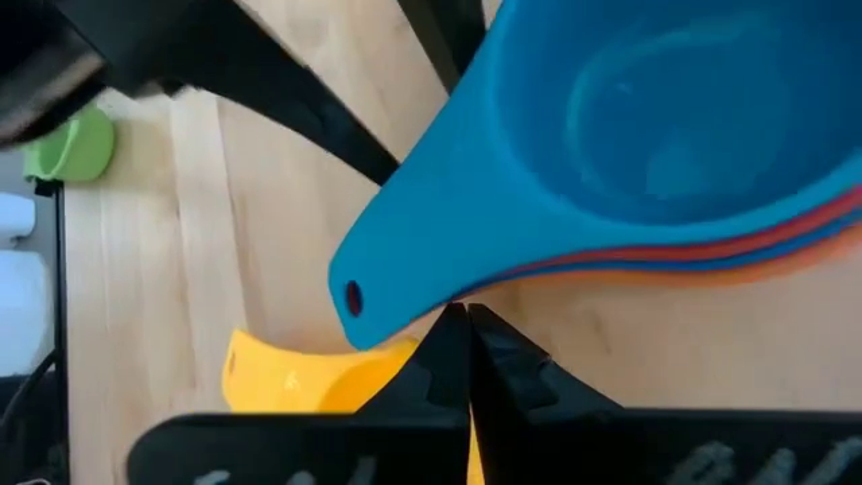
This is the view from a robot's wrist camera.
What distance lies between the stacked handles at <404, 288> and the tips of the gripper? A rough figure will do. Something like 2 centimeters.
